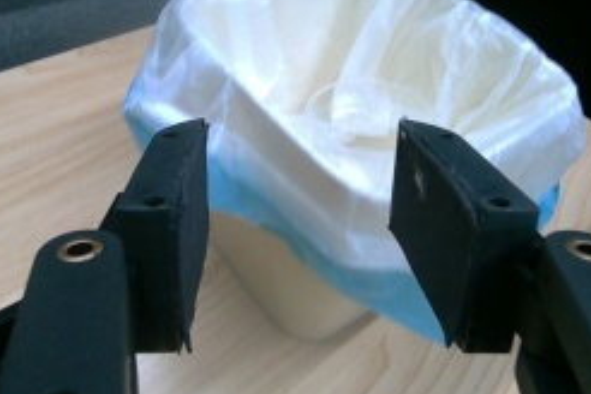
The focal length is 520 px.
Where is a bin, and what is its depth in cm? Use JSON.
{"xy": [342, 99], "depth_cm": 35.5}
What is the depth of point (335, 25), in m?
0.334
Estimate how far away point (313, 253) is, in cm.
21.4
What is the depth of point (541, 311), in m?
0.067
